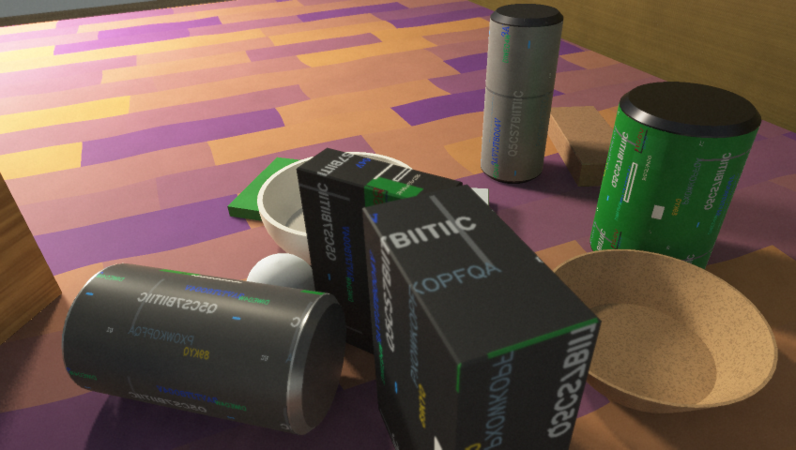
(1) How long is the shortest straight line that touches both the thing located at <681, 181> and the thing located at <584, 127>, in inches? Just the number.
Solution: 2.1
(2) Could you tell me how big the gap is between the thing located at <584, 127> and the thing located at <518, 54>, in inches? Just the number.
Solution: 0.9
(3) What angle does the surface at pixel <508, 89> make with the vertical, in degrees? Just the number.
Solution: 0
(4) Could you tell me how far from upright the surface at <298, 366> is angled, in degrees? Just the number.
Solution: 30
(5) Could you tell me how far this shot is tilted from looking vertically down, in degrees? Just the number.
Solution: 55
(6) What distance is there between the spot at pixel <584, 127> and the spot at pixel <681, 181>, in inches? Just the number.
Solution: 8.0
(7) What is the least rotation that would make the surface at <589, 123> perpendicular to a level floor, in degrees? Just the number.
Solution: 90
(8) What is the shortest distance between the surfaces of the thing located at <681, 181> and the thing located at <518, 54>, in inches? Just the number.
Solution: 3.0
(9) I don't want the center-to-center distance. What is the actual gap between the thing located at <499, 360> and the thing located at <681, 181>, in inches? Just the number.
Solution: 5.4
